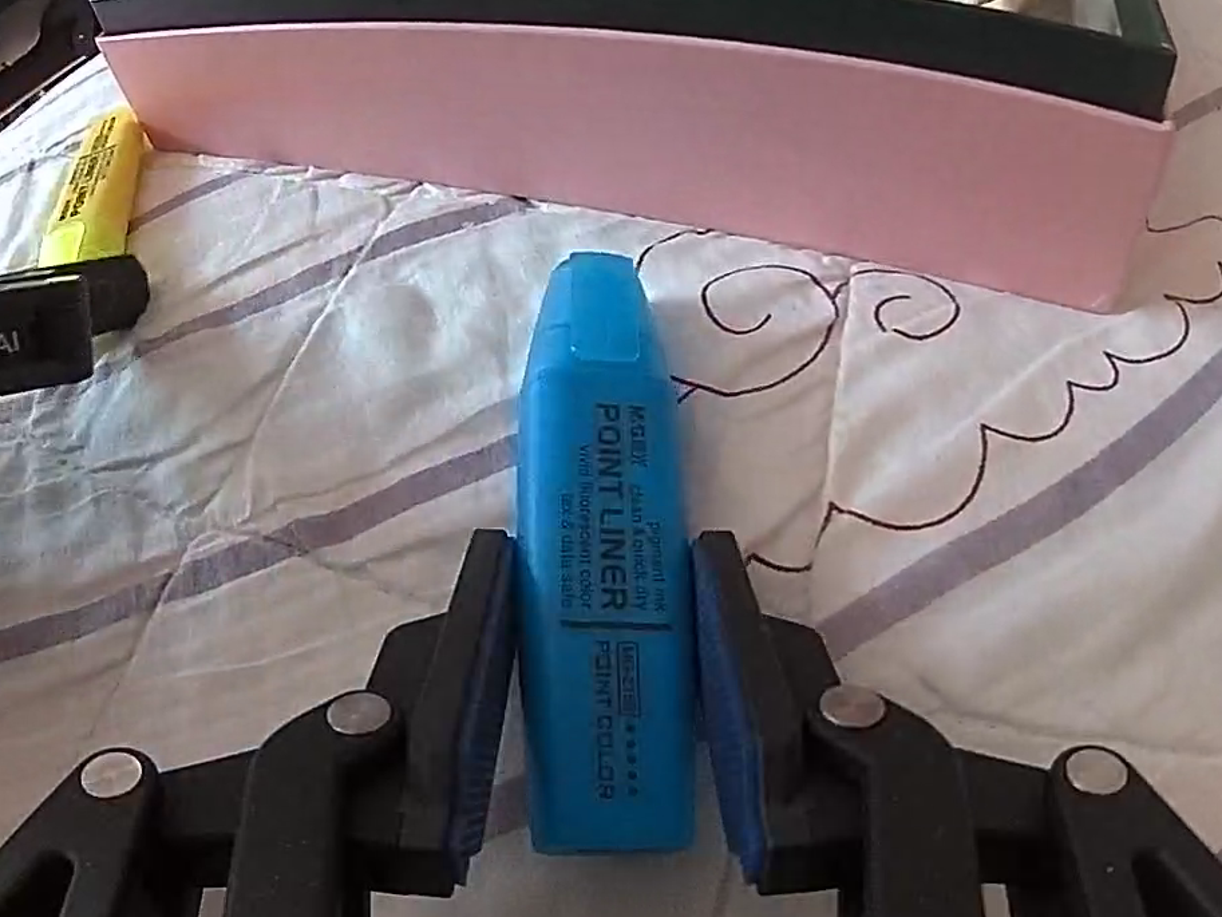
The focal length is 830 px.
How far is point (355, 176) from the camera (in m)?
0.21
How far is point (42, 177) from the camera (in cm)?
23.9
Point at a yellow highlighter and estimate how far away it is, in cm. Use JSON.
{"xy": [87, 224], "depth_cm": 19.5}
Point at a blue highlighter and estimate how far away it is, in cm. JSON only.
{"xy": [600, 520], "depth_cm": 11.2}
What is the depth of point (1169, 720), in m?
0.09
